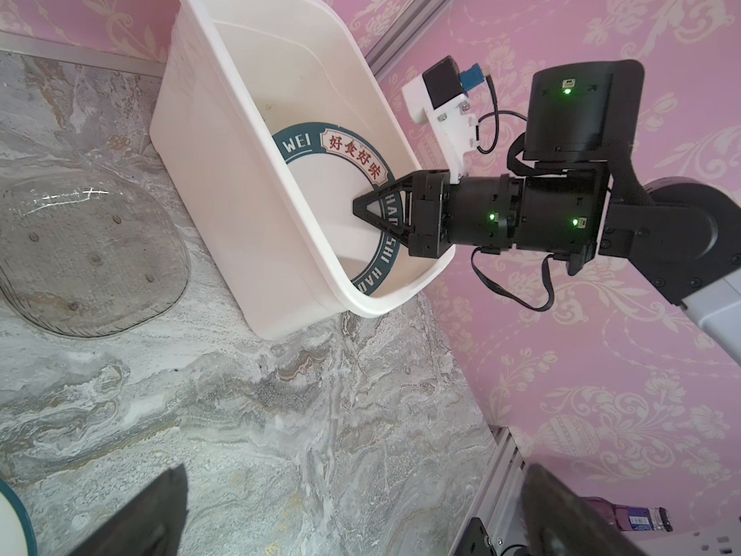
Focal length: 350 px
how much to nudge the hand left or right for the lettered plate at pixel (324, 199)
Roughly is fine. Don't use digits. three centimetres to the left
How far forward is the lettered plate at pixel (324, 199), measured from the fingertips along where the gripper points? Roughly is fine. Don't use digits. twenty-nine centimetres
